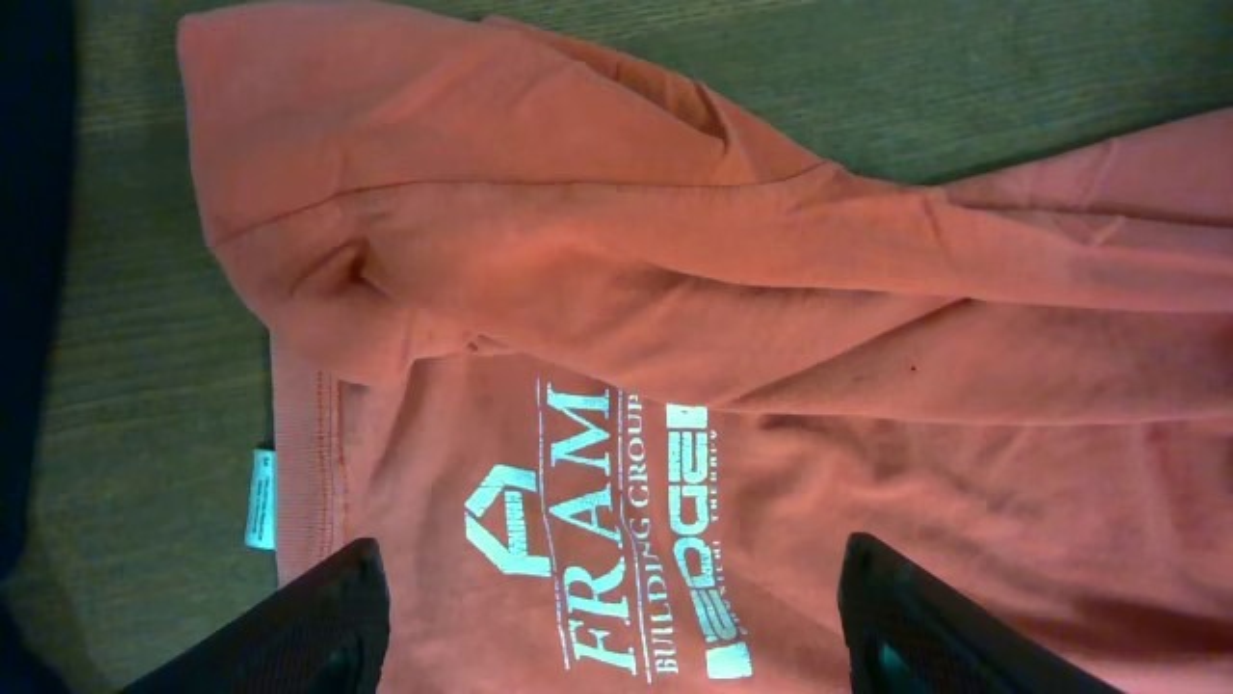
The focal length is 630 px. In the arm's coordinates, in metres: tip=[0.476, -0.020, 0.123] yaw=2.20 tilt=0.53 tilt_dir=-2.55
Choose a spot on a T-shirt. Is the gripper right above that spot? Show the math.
T-shirt: pixel (669, 353)
Spot straight below the gripper: (607, 472)
Gap right in the picture ≈ 0.021 m
Gap up in the picture ≈ 0.041 m
Picture right, in the arm's axes = (cos(yaw), sin(yaw)) = (cos(2.20), sin(2.20)) = (-0.589, 0.808)
Picture up, in the arm's axes = (-sin(yaw), cos(yaw)) = (-0.808, -0.589)
Move = gap right × picture right + gap up × picture up = 0.021 × (-0.589, 0.808) + 0.041 × (-0.808, -0.589) = (-0.045, -0.007) m
New position = tip + move = (0.476, -0.020) + (-0.045, -0.007) = (0.431, -0.027) m
Distance to move = √((-0.045)² + (-0.007)²) = 0.046 m
Lined up (within 0.02 m)? 0.046 ≥ 0.02, so no
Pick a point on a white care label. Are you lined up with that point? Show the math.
White care label: pixel (262, 492)
Spot straight below the gripper: (607, 472)
Gap right in the picture ≈ -0.120 m
Gap up in the picture ≈ -0.009 m
Picture right, in the arm's axes = (cos(yaw), sin(yaw)) = (cos(2.20), sin(2.20)) = (-0.589, 0.808)
Picture up, in the arm's axes = (-sin(yaw), cos(yaw)) = (-0.808, -0.589)
Move = gap right × picture right + gap up × picture up = -0.120 × (-0.589, 0.808) + (-0.009) × (-0.808, -0.589) = (0.078, -0.092) m
New position = tip + move = (0.476, -0.020) + (0.078, -0.092) = (0.554, -0.112) m
Distance to move = √(0.078² + (-0.092)²) = 0.121 m
Lined up (within 0.02 m)? 0.121 ≥ 0.02, so no
